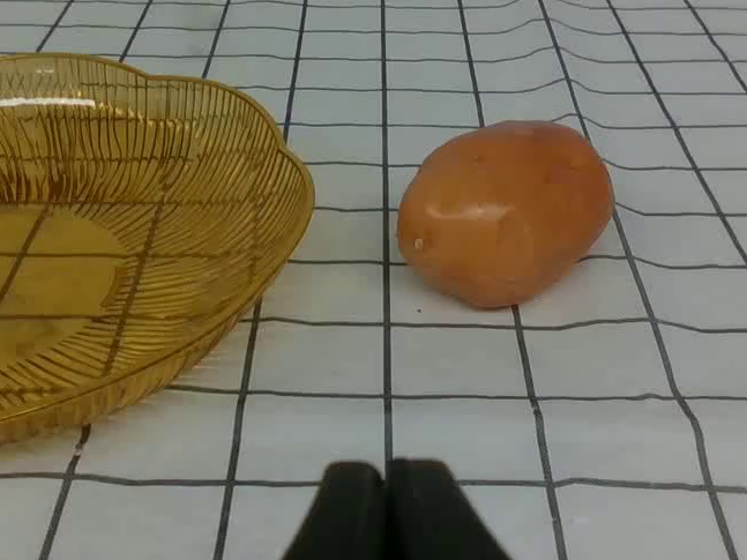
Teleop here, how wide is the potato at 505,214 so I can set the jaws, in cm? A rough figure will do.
The potato at 505,214: about 8 centimeters.
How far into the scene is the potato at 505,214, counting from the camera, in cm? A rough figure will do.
36 centimeters.
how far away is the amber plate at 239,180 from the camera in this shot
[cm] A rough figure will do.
43 centimeters.
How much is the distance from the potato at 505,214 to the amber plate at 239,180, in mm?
Estimated: 122 millimeters.
